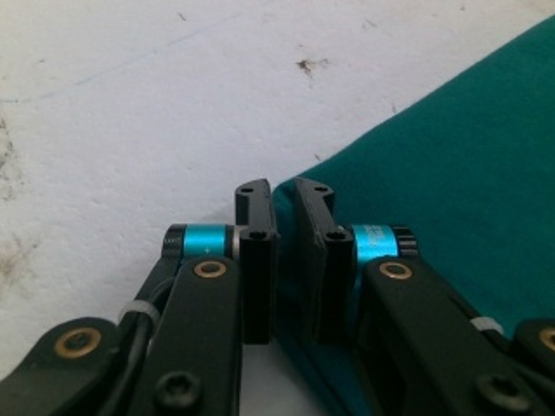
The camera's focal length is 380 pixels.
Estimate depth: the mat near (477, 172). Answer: 4.7 inches
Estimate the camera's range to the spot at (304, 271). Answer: 3.5 inches
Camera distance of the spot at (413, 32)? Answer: 6.6 inches
